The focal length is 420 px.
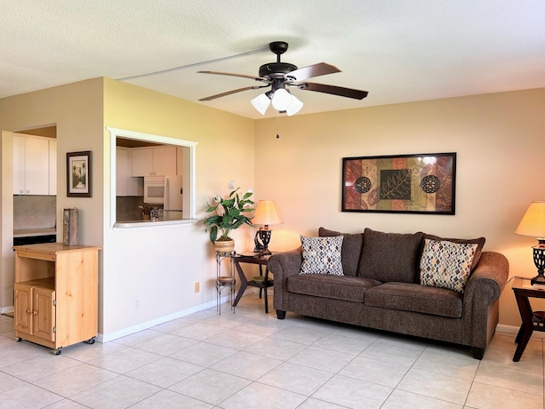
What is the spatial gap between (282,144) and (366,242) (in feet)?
5.97

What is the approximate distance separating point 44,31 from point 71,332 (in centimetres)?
246

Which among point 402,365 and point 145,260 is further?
point 145,260

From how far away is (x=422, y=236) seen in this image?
4.52 m

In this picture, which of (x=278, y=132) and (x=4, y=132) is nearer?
(x=4, y=132)

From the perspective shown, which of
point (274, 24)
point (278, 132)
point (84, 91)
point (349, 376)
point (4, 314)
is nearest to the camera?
point (274, 24)

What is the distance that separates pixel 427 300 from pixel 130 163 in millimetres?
4657

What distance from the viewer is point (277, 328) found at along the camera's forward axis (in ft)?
14.2

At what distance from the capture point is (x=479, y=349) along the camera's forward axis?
3.52 meters

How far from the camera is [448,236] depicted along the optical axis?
4.57m

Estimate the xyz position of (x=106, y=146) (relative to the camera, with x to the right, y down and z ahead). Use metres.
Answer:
(-1.55, -0.54, 3.87)

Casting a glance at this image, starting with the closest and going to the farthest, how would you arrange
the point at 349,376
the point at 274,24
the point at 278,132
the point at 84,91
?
1. the point at 274,24
2. the point at 349,376
3. the point at 84,91
4. the point at 278,132

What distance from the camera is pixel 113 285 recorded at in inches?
156

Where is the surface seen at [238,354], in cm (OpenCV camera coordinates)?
(-29, 129, 360)

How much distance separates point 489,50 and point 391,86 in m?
1.13

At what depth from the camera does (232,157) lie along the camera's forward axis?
18.0 feet

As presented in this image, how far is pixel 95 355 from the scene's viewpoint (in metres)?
3.58

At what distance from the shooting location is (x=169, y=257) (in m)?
4.56

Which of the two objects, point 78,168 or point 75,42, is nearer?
point 75,42

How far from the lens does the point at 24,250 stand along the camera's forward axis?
3.86m

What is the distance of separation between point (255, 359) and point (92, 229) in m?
1.95

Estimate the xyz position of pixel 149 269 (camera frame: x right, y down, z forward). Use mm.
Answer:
(-1273, 678, 4328)

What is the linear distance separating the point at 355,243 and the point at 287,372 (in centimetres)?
199
